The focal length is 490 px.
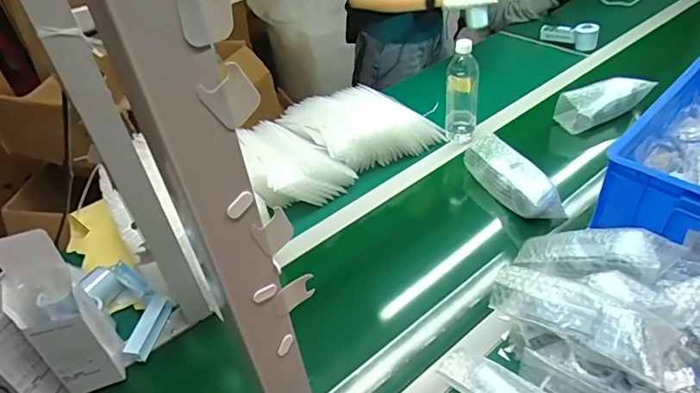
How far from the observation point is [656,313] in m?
0.577

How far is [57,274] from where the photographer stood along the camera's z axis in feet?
2.081

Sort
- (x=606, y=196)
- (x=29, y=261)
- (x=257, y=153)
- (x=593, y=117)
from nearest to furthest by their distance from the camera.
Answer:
(x=29, y=261) → (x=606, y=196) → (x=257, y=153) → (x=593, y=117)

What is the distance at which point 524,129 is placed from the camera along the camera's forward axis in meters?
1.166

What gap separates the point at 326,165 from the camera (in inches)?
37.08

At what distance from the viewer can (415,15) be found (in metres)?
1.242

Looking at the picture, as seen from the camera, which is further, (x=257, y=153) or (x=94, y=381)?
(x=257, y=153)

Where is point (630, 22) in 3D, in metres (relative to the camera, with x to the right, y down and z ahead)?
(0.755, -0.467, 1.321)

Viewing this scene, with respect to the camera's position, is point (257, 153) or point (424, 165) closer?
point (257, 153)

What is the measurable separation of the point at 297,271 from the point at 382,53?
0.645 m

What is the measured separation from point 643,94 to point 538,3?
19.69 inches

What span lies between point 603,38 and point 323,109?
804 millimetres

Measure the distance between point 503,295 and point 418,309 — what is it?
628 mm

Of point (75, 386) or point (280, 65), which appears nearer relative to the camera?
point (75, 386)

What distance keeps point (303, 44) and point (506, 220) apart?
118.6cm

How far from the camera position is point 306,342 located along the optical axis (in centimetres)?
123.1

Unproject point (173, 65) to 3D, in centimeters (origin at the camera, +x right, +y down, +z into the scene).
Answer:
(-7.9, -5.9, 22.1)

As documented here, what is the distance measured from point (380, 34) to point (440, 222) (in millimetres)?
555

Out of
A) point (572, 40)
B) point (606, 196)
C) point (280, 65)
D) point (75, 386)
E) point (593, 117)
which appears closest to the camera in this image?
point (75, 386)

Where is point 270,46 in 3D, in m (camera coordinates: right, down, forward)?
(-0.344, -0.645, 2.118)

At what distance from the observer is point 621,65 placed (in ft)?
4.194

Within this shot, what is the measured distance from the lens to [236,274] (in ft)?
1.018

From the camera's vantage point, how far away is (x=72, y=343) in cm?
63.7
